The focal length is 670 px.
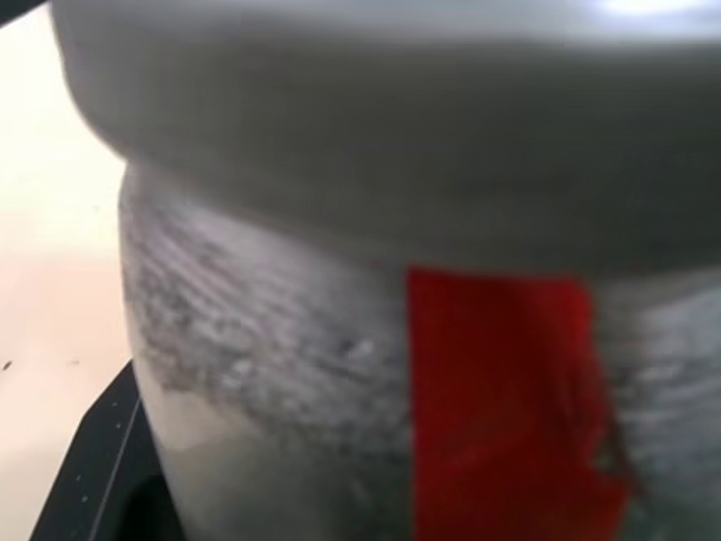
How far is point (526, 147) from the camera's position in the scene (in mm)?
71

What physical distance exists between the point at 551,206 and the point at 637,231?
0.50 inches

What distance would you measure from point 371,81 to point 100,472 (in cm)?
4.8

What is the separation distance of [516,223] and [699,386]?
25 mm

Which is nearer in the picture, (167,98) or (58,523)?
(58,523)

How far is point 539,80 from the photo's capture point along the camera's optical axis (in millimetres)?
71

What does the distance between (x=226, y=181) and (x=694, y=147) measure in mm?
57

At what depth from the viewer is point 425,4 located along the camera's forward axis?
3.12 inches

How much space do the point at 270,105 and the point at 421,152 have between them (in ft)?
0.06

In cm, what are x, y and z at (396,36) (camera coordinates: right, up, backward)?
(0.4, 2.6, -7.2)

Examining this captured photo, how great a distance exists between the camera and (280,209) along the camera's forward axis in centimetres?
7.4

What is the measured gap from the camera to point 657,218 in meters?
0.08

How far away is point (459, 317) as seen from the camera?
65 millimetres

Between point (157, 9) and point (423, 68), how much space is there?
3.6 centimetres

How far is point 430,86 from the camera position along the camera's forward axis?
70 millimetres

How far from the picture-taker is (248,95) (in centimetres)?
7.5

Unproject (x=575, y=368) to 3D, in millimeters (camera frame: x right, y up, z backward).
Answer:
(20, -9, -64)

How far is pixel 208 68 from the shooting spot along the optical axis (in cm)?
7.8

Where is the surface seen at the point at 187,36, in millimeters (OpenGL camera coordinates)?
(-21, 29, -79)
